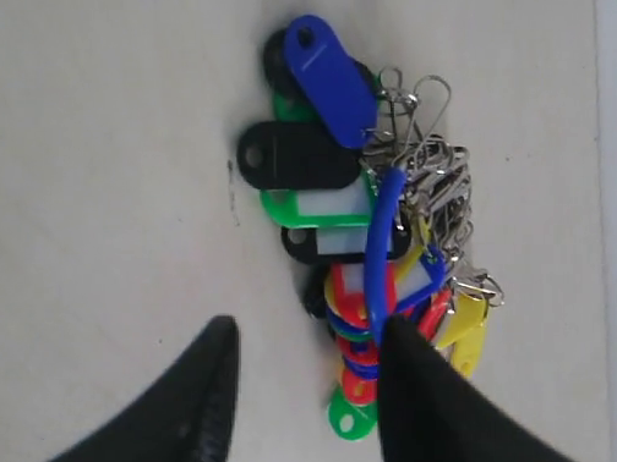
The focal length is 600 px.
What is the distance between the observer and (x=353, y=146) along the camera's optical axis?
7.91 inches

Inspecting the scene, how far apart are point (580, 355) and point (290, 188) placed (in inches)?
12.41

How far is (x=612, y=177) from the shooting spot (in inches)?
14.49

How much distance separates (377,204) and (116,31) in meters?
0.10

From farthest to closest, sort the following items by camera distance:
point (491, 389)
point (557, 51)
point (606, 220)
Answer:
point (606, 220)
point (491, 389)
point (557, 51)

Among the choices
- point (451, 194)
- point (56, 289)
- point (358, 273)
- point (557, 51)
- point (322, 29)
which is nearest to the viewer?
point (56, 289)

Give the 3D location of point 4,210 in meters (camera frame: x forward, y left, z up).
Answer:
(0.148, 0.073, 0.005)

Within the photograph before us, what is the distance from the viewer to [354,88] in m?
0.20

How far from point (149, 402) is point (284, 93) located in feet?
0.40

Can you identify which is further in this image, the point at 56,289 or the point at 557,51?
the point at 557,51

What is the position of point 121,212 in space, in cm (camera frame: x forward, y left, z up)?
(16.8, 5.1, 0.5)

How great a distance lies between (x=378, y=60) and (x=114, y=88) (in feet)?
0.33

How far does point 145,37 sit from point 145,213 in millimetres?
48

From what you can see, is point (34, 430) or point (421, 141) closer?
point (34, 430)

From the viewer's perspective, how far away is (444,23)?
240mm

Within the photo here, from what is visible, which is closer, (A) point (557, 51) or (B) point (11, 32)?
(B) point (11, 32)

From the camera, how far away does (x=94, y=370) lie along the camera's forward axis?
175 mm

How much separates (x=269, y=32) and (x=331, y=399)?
14.7 centimetres

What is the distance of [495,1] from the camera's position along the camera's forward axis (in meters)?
0.26

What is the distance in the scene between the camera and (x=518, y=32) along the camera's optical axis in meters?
0.28

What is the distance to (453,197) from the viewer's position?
0.813 feet

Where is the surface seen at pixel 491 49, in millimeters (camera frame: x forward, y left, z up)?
(265, -81, 81)

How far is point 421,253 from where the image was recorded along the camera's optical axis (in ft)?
0.72
